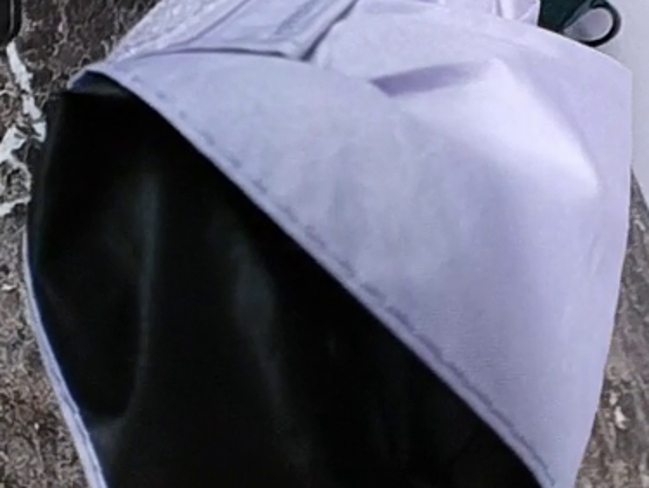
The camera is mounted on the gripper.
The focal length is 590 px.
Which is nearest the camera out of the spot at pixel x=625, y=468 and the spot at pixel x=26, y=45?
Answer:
The spot at pixel x=26, y=45
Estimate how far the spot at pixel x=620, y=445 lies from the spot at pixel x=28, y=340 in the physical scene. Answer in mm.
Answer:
Approx. 344 mm
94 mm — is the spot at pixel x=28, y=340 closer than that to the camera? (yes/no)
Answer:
No
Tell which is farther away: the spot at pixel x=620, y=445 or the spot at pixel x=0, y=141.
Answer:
The spot at pixel x=620, y=445
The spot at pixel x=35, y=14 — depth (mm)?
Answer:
Approx. 238 mm
